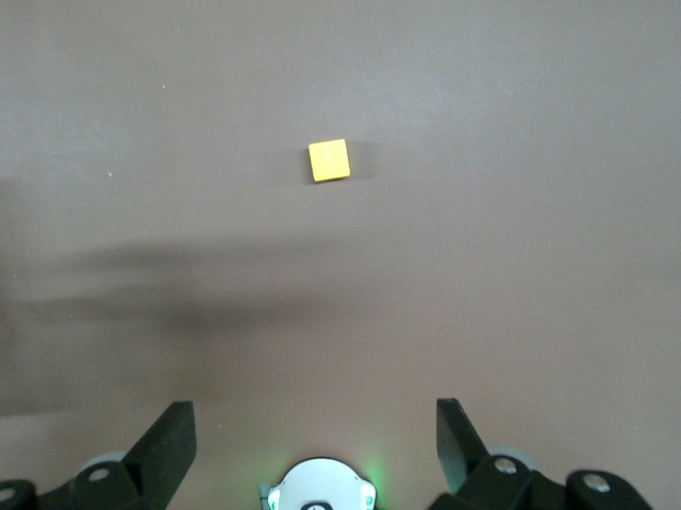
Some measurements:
The yellow block less wide than 3.3cm? Reply YES or NO. NO.
Depth estimate for the yellow block, please. 55.4cm.
